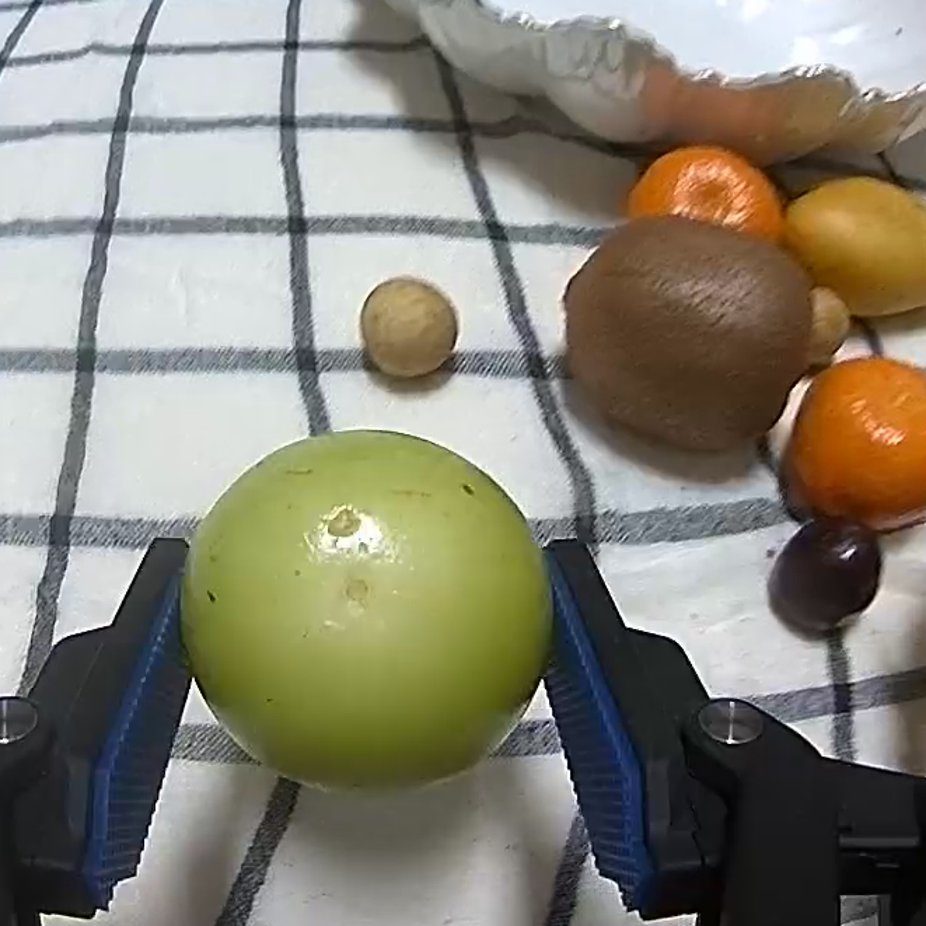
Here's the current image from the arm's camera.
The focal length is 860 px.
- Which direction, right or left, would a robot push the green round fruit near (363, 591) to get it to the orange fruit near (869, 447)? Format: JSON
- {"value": "right"}
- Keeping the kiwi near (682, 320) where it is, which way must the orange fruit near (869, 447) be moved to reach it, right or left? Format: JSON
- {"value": "left"}
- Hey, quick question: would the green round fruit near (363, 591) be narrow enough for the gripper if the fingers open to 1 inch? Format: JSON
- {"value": false}
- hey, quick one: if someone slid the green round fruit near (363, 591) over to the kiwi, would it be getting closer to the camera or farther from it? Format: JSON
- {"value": "farther"}
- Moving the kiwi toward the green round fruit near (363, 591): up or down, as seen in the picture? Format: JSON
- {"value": "down"}
